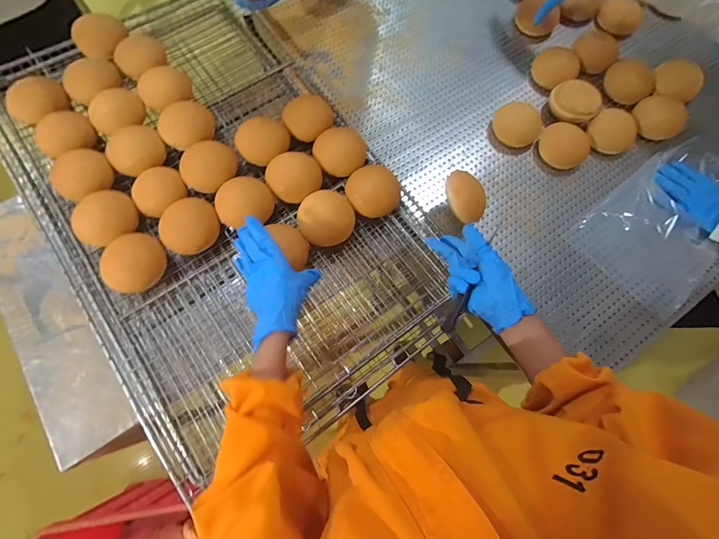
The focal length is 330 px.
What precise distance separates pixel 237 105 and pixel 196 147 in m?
0.162

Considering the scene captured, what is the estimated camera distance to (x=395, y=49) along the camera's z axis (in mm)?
800

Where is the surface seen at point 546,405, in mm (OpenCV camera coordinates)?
(216, 157, 388)

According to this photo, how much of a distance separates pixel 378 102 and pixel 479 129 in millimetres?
231

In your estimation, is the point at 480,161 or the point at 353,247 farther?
the point at 480,161

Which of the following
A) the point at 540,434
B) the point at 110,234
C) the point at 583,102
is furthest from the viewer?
the point at 583,102

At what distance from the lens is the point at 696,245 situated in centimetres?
62.8

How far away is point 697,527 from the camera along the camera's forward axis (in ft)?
0.530

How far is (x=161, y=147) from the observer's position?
2.035 feet

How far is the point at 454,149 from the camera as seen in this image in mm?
720

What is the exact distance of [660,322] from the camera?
1.973 ft

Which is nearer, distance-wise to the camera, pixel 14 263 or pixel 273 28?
pixel 14 263

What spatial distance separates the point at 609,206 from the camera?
68.6 cm

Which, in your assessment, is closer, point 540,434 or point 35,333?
point 540,434

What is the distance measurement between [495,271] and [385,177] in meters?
0.294

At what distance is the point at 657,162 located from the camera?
2.300 feet

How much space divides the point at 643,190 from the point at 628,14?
475 mm

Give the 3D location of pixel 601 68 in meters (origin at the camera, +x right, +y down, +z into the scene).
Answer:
(0.544, -0.451, 0.752)

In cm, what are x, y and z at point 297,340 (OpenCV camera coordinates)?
(-10.5, 12.0, 57.0)

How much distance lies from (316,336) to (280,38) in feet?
2.234

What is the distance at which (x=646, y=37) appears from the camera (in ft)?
2.693

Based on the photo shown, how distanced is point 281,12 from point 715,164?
99.6cm

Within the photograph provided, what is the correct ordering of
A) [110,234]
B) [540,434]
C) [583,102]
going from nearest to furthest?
[540,434], [110,234], [583,102]
